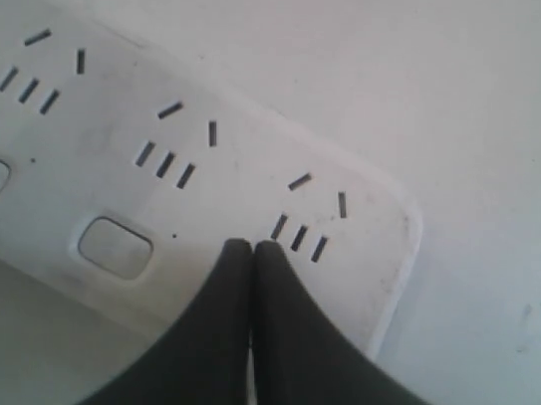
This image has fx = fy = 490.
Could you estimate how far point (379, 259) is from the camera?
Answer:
15.0 centimeters
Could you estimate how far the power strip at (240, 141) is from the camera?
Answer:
15.1 centimeters
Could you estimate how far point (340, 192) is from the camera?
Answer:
15.2 centimeters
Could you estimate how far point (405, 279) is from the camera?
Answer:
15.3 centimeters
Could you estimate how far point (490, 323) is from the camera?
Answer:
15.5 centimeters
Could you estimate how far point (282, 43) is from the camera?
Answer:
17.3 centimeters
